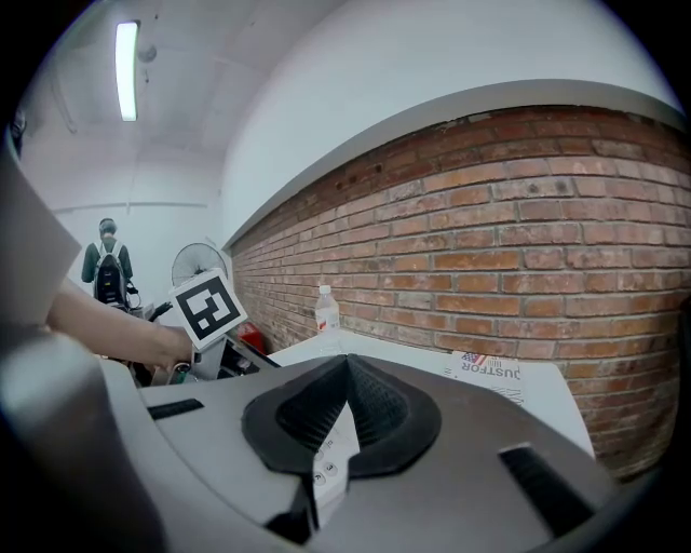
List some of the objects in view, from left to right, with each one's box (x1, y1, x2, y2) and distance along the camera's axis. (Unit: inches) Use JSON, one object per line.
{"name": "red plastic object", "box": [238, 323, 267, 355], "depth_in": 47.7}
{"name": "clear plastic bottle", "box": [315, 285, 341, 355], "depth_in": 17.4}

